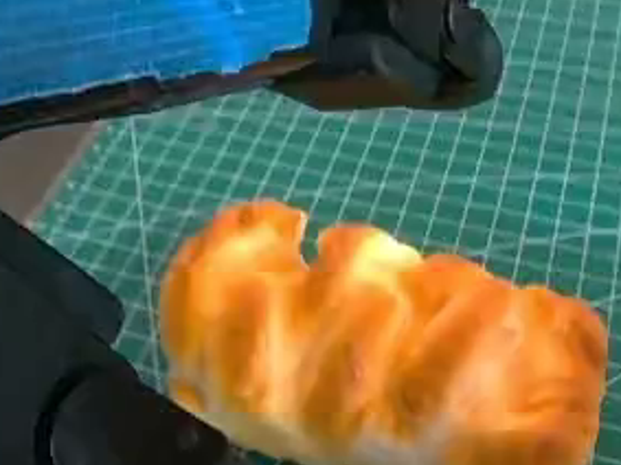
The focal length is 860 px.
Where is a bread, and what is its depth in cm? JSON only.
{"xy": [428, 378], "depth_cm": 19.0}
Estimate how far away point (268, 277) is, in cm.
20.7
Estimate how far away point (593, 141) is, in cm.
29.2
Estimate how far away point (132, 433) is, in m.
0.09
